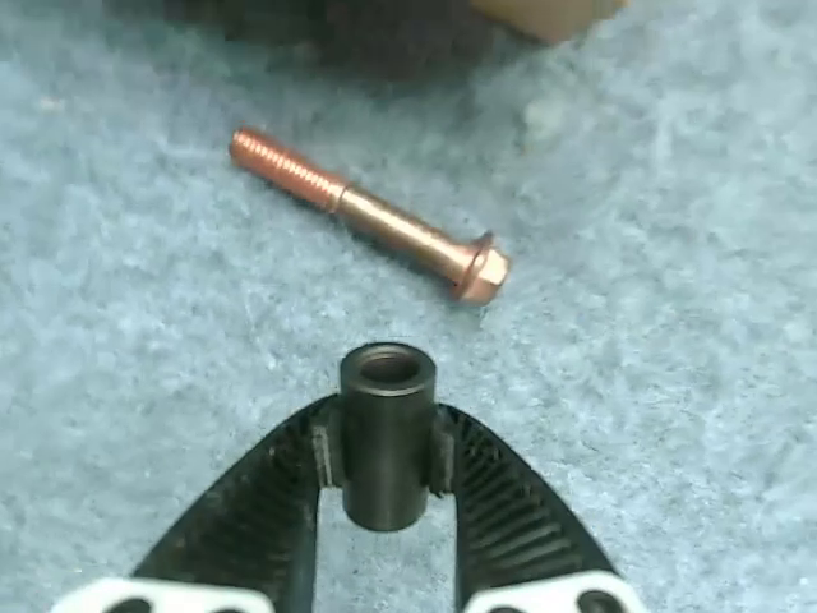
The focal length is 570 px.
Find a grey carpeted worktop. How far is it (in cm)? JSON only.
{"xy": [664, 385], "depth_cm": 16.6}
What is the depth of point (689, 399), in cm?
16.8
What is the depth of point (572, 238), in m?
0.152
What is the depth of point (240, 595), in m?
0.074
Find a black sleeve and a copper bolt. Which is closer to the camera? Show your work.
Black sleeve: at (388, 439), depth ≈ 10.9 cm
Copper bolt: at (370, 217), depth ≈ 14.3 cm
Depths: 10.9 < 14.3
Closer to the camera: black sleeve
